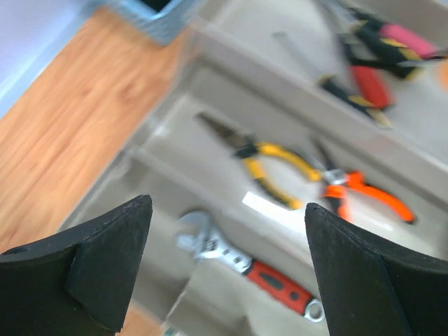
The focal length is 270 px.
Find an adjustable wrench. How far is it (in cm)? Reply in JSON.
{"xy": [208, 244], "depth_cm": 41.0}
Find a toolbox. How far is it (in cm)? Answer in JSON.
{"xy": [235, 307], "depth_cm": 40.4}
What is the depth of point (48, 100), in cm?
46.4
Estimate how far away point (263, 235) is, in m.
0.31
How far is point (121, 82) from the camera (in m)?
0.48
